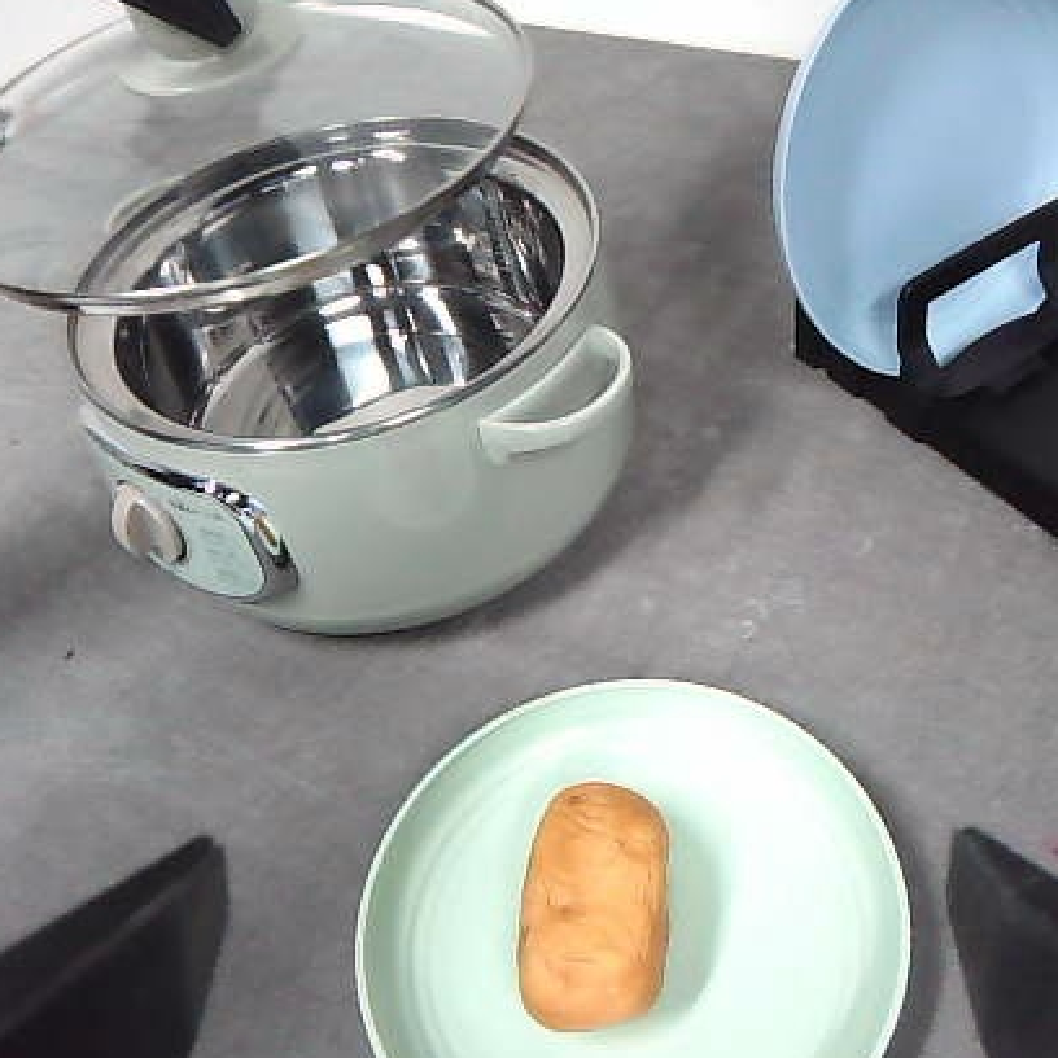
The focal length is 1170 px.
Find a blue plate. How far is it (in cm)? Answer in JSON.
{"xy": [947, 94], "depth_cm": 56.7}
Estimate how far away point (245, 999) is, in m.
0.45
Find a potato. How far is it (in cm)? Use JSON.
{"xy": [597, 880], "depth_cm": 40.1}
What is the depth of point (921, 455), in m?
0.58
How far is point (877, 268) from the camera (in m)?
0.58
